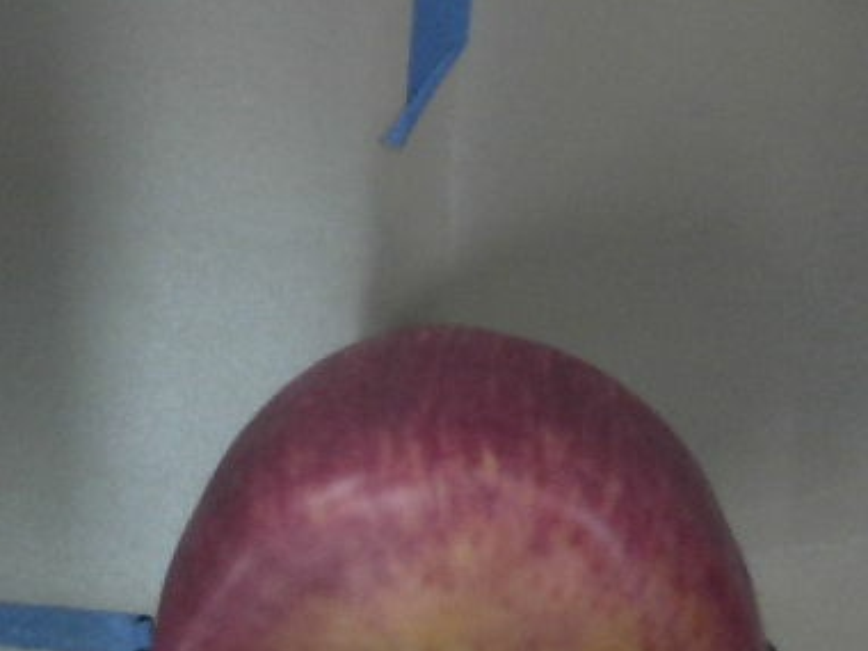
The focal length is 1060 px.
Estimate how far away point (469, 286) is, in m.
0.191
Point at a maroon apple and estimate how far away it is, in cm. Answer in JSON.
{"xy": [457, 624], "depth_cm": 10.3}
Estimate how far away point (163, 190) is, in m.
0.193
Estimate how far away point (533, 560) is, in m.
0.104
